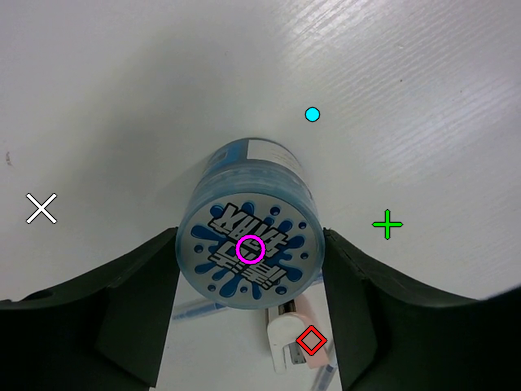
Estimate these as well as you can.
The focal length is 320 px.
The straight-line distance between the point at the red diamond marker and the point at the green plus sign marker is 3.8 in.
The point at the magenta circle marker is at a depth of 5.1 in.
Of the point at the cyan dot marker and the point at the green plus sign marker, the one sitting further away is the point at the green plus sign marker.
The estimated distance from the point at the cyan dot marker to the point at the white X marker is 7.1 in.
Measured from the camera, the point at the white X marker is 8.0 in away.
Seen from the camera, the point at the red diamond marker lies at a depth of 8.8 in.
